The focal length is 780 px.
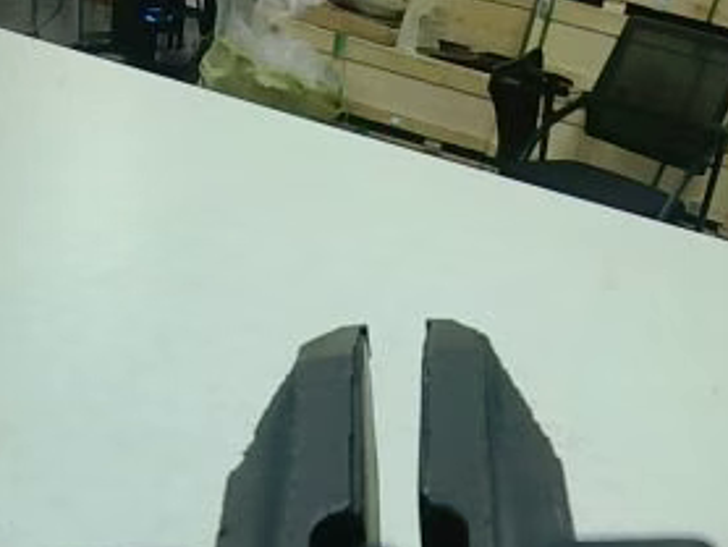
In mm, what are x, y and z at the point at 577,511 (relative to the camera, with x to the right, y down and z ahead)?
(69, 76, 240)

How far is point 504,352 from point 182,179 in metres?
0.234

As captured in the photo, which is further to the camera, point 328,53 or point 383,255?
point 328,53

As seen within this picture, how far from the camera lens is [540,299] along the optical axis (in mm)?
409

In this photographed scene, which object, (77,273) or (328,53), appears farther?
(328,53)

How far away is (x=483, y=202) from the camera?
0.571m

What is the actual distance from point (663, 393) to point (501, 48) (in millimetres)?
2857

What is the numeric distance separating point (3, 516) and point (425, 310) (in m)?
0.216

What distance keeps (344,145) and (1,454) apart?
0.465 meters

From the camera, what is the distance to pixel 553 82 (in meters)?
2.420

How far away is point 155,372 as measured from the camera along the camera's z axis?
0.270m

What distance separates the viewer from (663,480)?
0.880 ft

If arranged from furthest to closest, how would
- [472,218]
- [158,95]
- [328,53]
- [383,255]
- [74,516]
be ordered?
[328,53], [158,95], [472,218], [383,255], [74,516]

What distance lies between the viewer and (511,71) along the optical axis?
2.347 m

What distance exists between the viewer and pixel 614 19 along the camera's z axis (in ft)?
8.651

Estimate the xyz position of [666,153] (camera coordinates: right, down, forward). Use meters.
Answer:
(0.897, -0.354, 2.331)

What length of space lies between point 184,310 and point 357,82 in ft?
8.710

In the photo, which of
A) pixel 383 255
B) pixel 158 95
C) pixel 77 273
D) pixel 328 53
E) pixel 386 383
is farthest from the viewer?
pixel 328 53

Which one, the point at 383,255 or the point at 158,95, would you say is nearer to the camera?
the point at 383,255

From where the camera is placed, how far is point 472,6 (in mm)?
3040

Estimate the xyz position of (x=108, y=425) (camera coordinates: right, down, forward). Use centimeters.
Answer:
(-7.8, 4.7, 23.7)

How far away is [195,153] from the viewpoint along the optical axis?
1.742 ft

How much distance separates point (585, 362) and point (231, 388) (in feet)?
0.549
